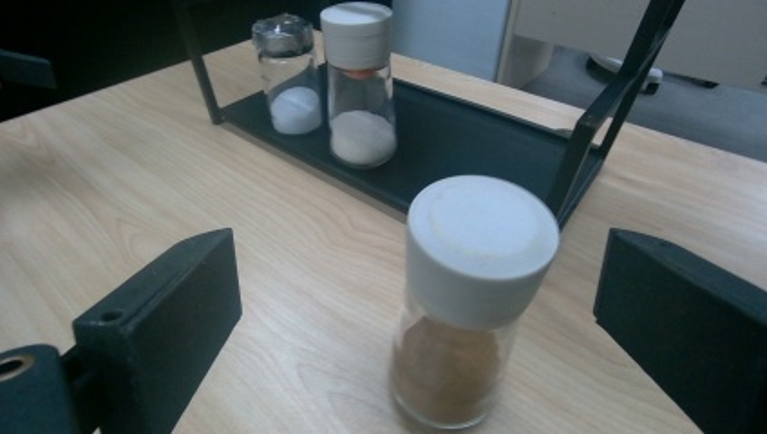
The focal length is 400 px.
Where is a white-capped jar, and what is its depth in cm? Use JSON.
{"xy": [355, 22], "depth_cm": 32.8}
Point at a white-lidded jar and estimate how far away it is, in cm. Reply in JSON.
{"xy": [483, 228], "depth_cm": 17.7}
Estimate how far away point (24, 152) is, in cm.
50.9
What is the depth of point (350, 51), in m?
0.349
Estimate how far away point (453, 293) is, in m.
0.171
